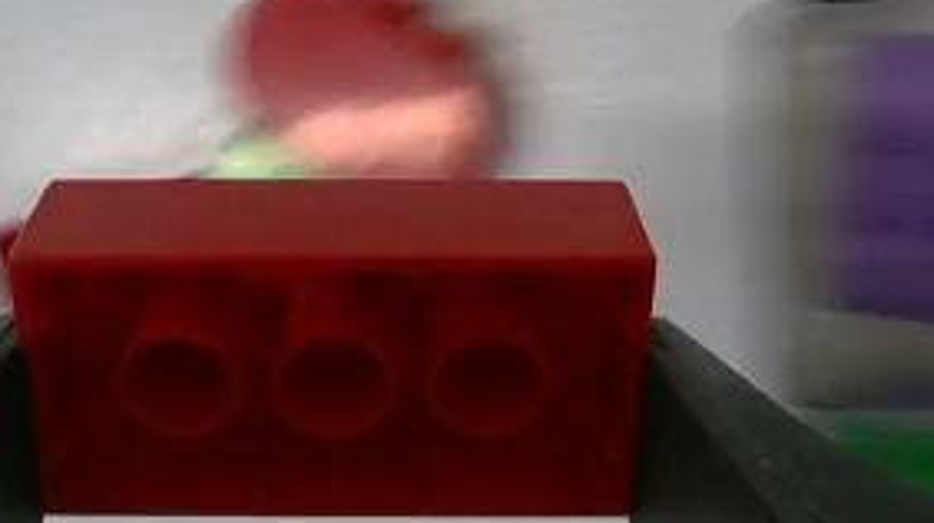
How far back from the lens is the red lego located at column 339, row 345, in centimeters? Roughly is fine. 13
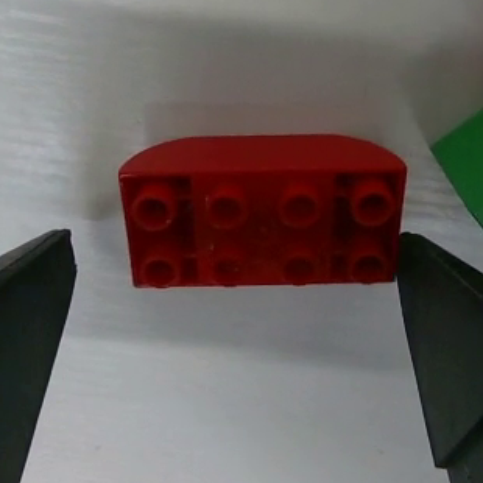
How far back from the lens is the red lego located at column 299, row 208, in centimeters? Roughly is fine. 13
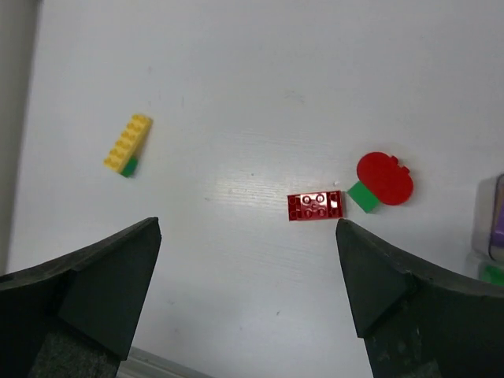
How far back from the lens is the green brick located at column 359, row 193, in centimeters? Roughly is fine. 33
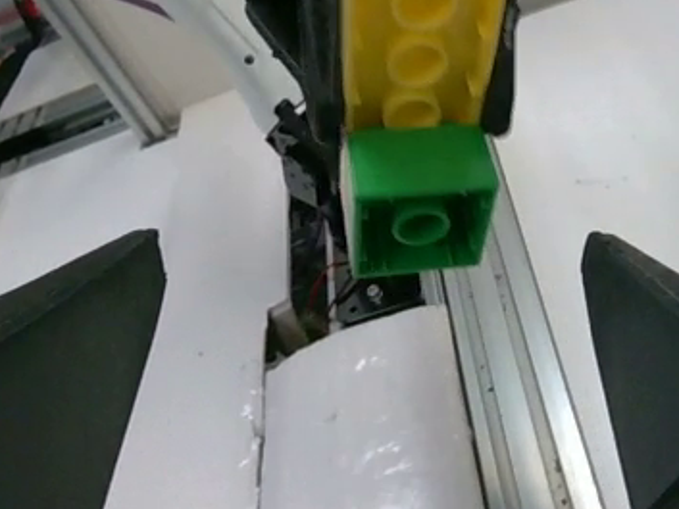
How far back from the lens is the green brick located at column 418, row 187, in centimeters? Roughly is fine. 15
